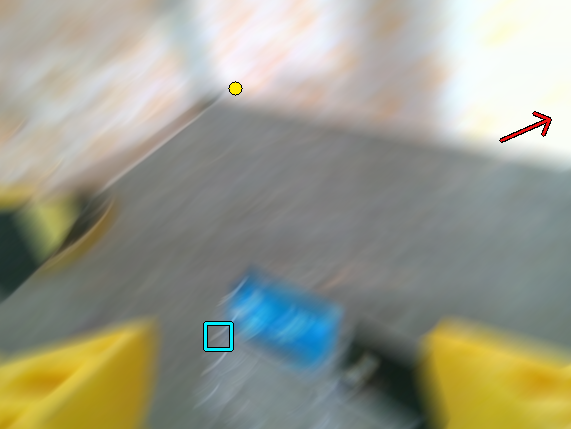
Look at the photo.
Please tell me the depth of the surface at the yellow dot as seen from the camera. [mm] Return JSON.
{"result_mm": 757}
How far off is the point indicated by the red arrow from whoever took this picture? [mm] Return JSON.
{"result_mm": 419}
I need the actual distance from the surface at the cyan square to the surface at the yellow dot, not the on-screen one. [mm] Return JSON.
{"result_mm": 556}
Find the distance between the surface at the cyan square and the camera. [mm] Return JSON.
{"result_mm": 372}
